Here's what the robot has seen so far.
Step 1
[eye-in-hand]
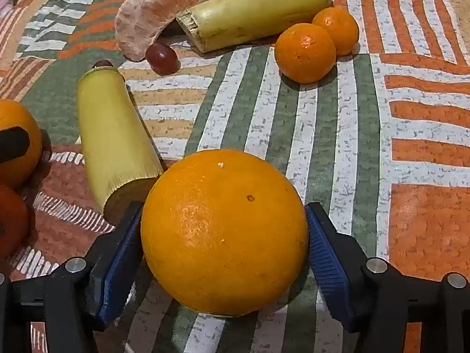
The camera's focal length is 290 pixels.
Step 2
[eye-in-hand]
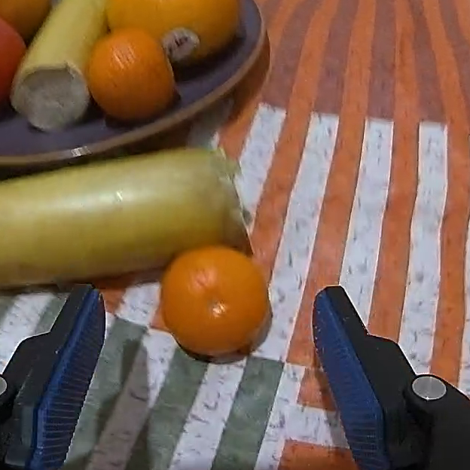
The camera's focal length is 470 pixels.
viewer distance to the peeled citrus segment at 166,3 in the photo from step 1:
8 inches
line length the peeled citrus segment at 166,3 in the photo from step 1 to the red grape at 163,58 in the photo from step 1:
2 inches
